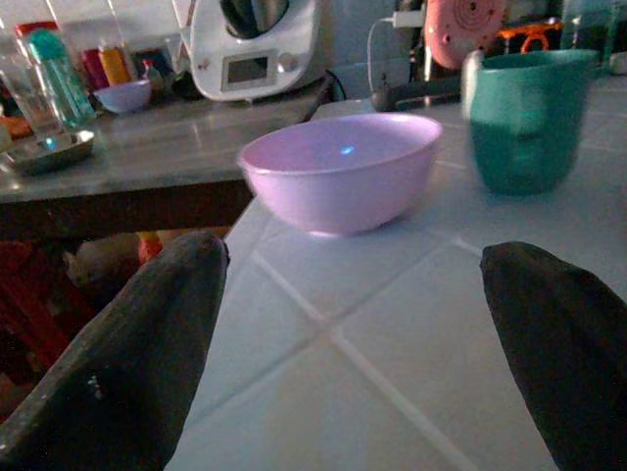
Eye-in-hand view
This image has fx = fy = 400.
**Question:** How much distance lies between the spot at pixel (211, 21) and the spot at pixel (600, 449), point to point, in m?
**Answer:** About 0.985 m

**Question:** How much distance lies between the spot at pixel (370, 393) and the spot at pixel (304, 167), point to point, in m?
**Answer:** About 0.204 m

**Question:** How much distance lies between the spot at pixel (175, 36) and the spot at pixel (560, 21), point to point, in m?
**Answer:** About 0.914 m

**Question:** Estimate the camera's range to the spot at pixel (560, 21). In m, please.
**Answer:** About 0.559 m

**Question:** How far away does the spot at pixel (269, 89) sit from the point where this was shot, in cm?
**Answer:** About 79.6 cm

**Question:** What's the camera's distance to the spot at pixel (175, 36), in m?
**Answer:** About 1.073 m

